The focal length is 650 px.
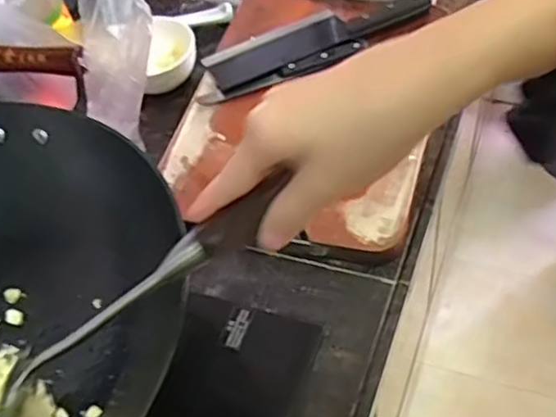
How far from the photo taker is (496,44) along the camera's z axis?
277mm

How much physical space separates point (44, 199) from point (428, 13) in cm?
53.4

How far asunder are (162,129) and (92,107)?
175mm

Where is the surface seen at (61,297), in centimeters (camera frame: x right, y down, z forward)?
(-18.6, 7.9, 57.9)

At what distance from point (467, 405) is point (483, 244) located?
1.420 ft

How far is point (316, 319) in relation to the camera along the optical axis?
62.3cm

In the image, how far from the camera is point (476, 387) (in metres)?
1.339

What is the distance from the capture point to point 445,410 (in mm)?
1313

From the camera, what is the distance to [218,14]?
917 mm

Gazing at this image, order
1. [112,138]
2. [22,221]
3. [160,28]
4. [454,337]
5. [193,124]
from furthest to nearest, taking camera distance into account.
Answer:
1. [454,337]
2. [160,28]
3. [193,124]
4. [22,221]
5. [112,138]

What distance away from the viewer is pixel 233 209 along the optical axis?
1.123ft

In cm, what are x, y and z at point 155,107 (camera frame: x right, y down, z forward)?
(-15.2, -12.5, 84.6)

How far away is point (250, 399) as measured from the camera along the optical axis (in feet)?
2.166

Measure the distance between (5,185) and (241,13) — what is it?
44.0 cm

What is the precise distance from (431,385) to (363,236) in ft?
2.714

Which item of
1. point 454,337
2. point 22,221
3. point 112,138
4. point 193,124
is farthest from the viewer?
point 454,337

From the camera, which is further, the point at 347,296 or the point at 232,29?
the point at 232,29

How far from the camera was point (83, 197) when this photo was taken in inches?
22.96

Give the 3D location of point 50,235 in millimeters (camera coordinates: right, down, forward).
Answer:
(-202, 25, 602)

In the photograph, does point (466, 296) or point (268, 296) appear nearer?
point (268, 296)

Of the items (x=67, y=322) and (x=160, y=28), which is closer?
(x=67, y=322)

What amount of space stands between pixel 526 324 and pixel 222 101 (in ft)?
3.147

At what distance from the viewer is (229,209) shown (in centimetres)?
34.3
